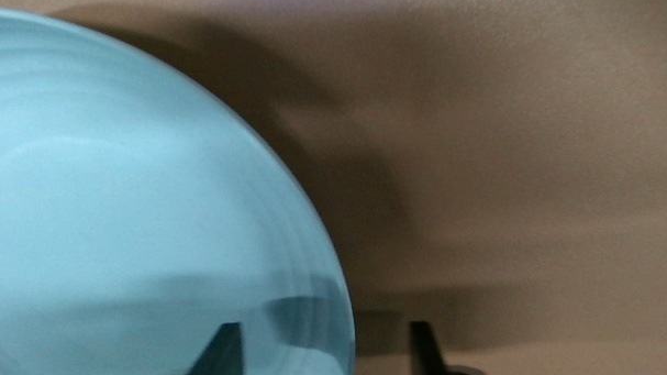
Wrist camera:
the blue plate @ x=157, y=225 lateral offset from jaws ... Left: 6 cm
